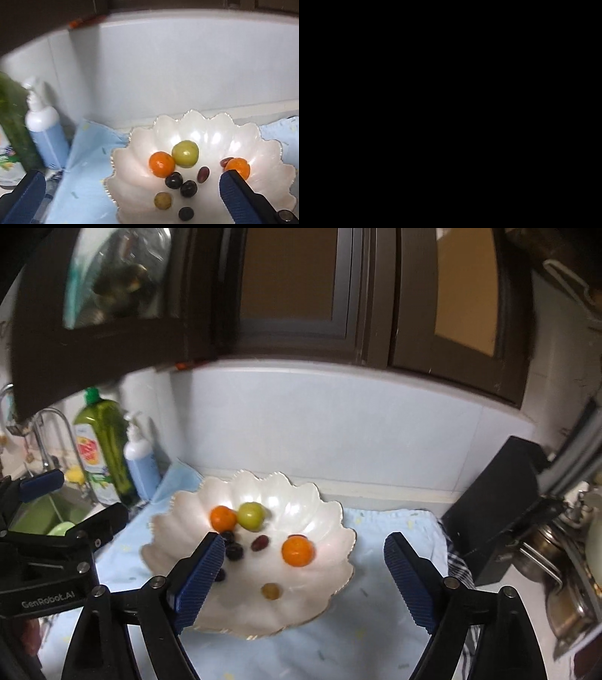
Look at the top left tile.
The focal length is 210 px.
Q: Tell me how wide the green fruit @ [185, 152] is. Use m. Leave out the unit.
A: 0.05
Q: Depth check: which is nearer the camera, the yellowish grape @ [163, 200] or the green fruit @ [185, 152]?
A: yellowish grape
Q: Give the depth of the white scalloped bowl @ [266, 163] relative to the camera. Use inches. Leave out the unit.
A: 12
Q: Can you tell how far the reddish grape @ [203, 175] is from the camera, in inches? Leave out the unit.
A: 13
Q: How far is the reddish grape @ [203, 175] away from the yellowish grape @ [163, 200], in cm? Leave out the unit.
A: 9
